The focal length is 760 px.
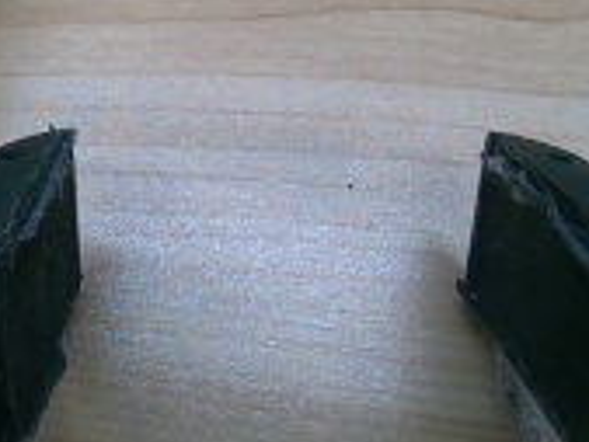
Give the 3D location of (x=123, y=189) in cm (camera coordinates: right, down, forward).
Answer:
(-2.6, -0.5, 11.3)

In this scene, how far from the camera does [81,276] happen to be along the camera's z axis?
4.21 inches

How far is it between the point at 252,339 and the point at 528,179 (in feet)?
0.14

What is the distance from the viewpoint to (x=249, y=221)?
0.11m

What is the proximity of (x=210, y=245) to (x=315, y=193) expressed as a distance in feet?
0.06

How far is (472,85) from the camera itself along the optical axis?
0.13 metres

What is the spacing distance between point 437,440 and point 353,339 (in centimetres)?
1.7

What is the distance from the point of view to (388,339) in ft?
0.35

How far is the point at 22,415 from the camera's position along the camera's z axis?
7.0cm

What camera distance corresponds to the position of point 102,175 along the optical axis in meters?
0.11

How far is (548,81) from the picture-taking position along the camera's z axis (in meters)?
0.13

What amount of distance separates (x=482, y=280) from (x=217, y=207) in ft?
0.13

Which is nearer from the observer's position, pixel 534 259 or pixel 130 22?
pixel 534 259

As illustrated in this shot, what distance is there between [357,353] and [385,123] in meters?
0.04

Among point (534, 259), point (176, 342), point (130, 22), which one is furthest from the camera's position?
point (130, 22)

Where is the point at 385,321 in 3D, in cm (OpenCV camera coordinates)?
(1.2, 1.4, 10.9)

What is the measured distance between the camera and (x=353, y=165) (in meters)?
0.12

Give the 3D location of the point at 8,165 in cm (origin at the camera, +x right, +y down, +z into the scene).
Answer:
(-3.2, -0.6, 8.1)

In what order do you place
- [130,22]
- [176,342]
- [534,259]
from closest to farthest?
[534,259]
[176,342]
[130,22]

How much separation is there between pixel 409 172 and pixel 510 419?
0.04 metres

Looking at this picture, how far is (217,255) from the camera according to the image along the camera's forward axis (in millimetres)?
110

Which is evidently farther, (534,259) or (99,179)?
(99,179)
